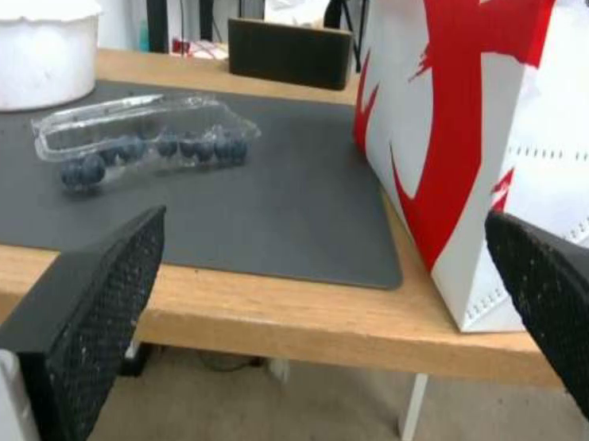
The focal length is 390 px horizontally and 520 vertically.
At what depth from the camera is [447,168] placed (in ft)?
0.792

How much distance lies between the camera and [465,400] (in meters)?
1.249

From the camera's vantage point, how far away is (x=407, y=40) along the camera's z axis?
28.0cm

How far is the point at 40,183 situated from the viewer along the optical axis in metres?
0.352

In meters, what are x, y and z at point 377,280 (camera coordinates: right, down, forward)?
(0.058, 0.032, 0.273)

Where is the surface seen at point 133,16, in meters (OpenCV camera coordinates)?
(-0.422, -0.402, 0.988)

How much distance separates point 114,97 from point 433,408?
1.118m

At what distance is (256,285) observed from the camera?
0.263m

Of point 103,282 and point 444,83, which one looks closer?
point 103,282

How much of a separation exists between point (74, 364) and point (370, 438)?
116.1 cm

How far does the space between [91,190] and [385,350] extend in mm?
283

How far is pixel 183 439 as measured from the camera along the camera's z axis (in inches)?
41.22

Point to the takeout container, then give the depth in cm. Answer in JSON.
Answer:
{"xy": [156, 145], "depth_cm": 38.4}

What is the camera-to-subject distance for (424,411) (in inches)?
47.27

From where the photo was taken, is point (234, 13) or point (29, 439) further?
point (234, 13)

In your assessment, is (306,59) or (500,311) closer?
(500,311)

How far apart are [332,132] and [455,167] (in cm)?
29.9

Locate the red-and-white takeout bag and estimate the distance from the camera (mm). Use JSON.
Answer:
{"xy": [544, 97], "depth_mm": 184}

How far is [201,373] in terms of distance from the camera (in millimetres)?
1211
